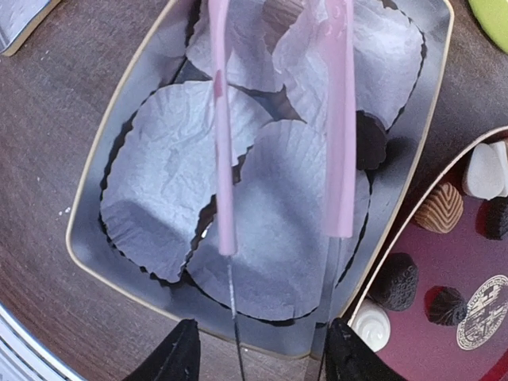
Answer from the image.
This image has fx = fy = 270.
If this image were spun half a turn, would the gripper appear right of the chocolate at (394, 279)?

Yes

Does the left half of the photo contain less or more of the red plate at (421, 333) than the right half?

Less

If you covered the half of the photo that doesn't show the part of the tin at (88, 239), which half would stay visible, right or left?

Left

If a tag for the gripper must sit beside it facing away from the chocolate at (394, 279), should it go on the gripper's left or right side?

Left

